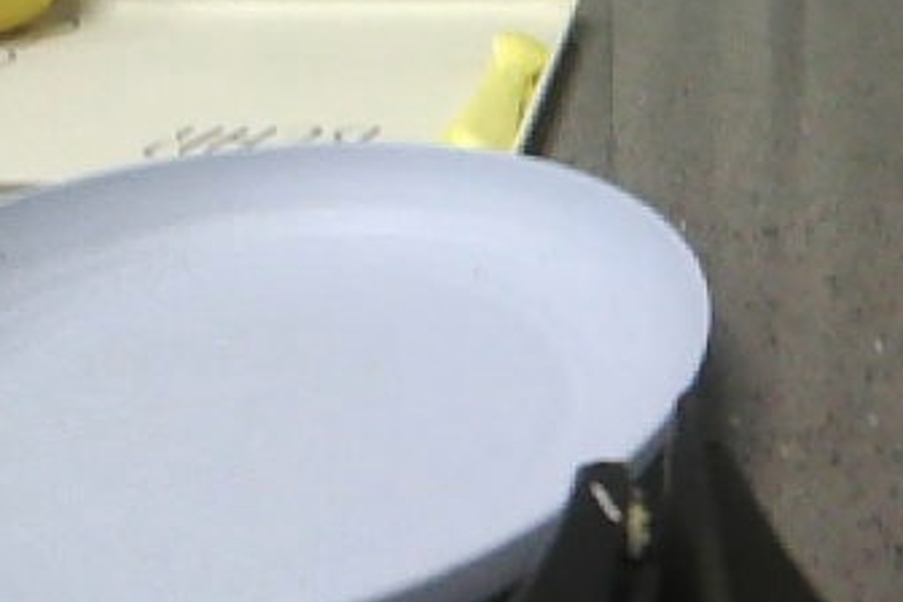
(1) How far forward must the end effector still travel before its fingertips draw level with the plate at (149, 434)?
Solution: Approximately 179 mm
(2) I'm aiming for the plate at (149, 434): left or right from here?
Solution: Left
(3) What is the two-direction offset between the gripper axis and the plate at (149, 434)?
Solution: Left: 120 mm and down: 94 mm
